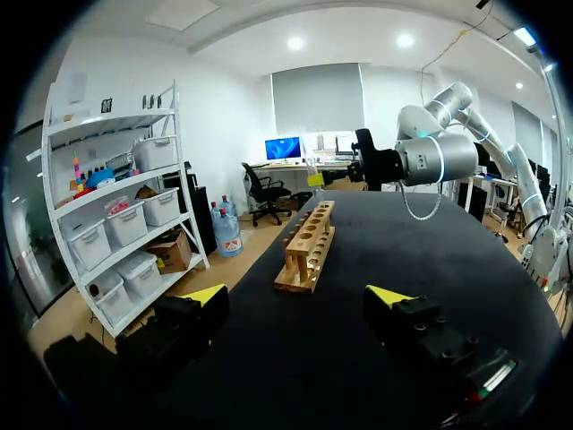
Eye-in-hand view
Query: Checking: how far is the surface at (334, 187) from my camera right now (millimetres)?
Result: The camera is 2081 mm from the surface at (334, 187).
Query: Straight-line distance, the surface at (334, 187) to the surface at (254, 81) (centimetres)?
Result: About 242.0 cm.
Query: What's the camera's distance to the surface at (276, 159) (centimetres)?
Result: It's roughly 309.0 cm from the lens.
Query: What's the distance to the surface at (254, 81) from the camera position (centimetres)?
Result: Looks like 260.9 cm.
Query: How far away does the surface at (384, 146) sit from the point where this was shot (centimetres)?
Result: It's roughly 252.4 cm from the lens.
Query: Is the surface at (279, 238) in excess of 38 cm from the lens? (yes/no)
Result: yes
